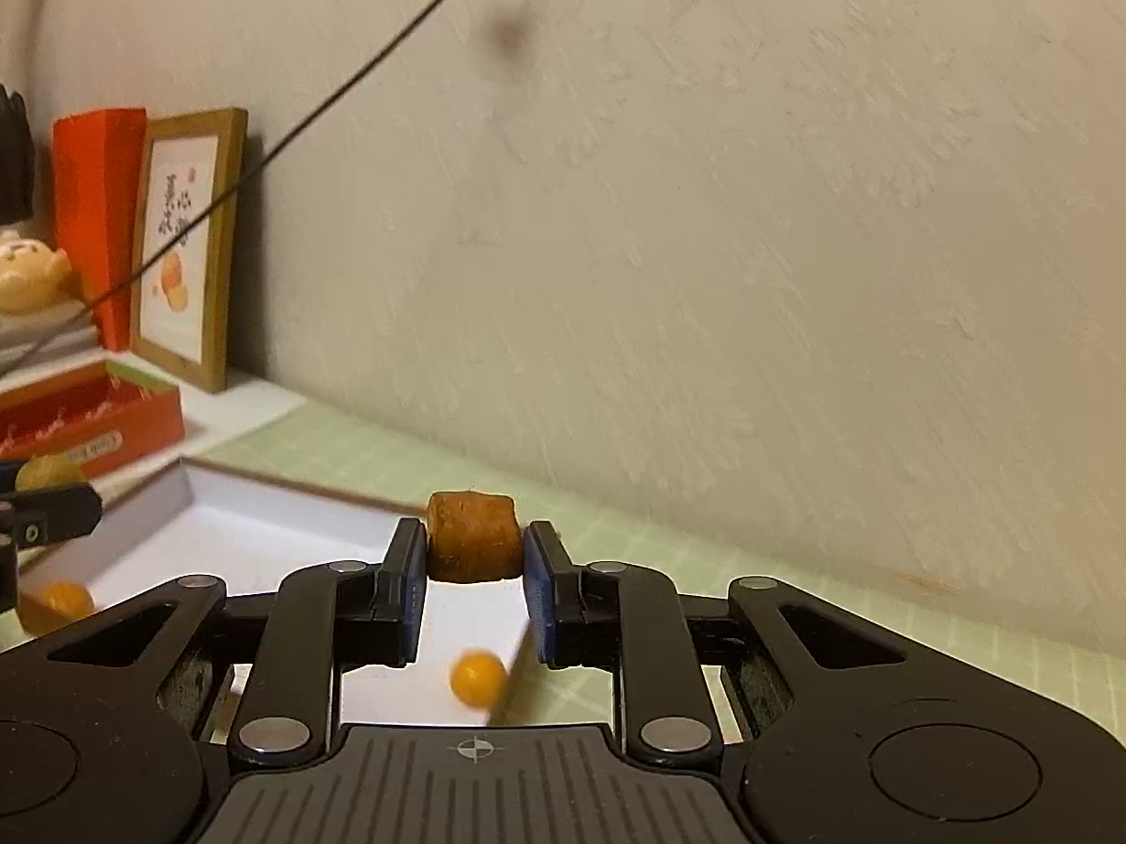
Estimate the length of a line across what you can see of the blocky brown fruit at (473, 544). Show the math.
True size ≈ 1.9 cm
Edge pixels: (471, 490), (476, 582)
Size in the image = √((476 - 471)² + (582 - 490)²) = 92 px
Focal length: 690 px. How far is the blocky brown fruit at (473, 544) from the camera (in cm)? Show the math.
Distance = focal length · true size / size in the image = 690 · 1.9 / 92 = 14.2 cm
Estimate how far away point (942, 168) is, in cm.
37.5
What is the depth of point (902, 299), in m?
0.418
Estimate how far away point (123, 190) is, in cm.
88.9
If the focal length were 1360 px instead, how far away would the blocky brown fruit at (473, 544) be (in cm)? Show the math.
Distance = focal length · true size / size in the image = 1360 · 1.9 / 92 = 28.1 cm
